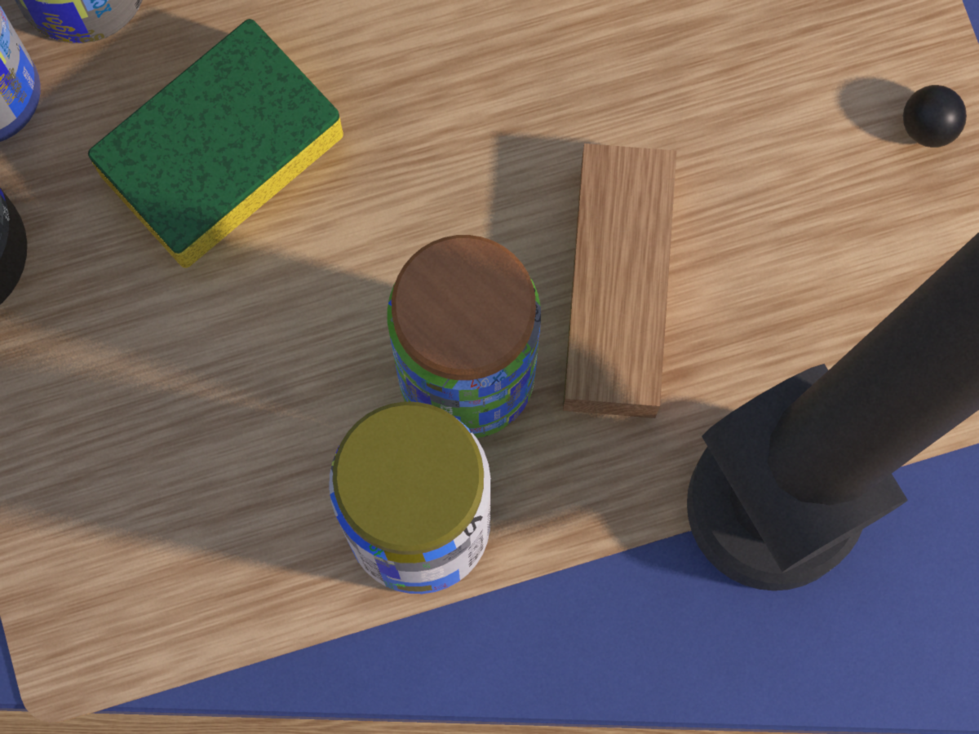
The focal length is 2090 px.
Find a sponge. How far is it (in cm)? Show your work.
Pixel: (217, 143)
Edge pixels: (133, 213), (301, 71)
Size in pixels = √((301 − 133)² + (213 − 71)²) = 220 px
Physical size ≈ 10.5 cm
Distance = focal length × physical size / size in pixels = 2090 × 10.5 / 220 = 99.8 cm
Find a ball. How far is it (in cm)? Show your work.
Pixel: (934, 116)
Edge pixels: (903, 116), (966, 116)
Size in pixels = 966 − 903 = 63 px
Physical size ≈ 3.0 cm
Distance = focal length × physical size / size in pixels = 2090 × 3.0 / 63 = 99.5 cm
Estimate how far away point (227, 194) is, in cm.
98.9
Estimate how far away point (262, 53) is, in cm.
100.4
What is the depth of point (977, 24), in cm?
104.5
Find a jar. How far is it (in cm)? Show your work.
Pixel: (466, 331)
Edge pixels: (388, 327), (537, 343)
Size in pixels = √((537 − 388)² + (343 − 327)²) = 150 px
Physical size ≈ 6.3 cm
Distance = focal length × physical size / size in pixels = 2090 × 6.3 / 150 = 87.8 cm
